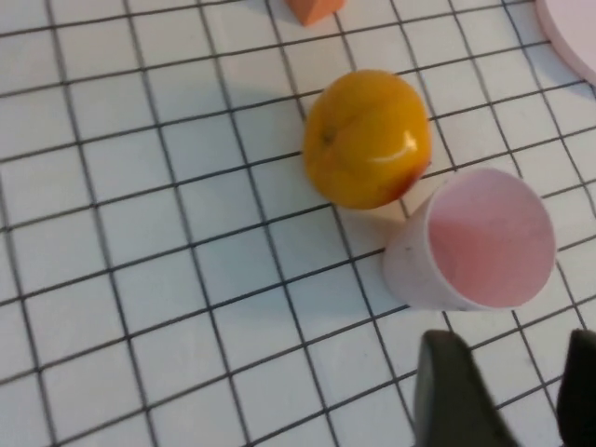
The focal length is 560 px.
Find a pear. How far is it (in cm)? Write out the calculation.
Location: (367, 138)
Edges: (367, 70), (367, 209)
Apparent size = 209 - 70 = 139 px
Real size: about 7.9 cm
Distance = focal length * real size / apparent size = 560 * 7.9 / 139 = 31.8 cm
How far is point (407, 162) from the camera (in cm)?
30.8
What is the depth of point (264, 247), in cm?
35.3
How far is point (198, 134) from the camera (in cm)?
36.3
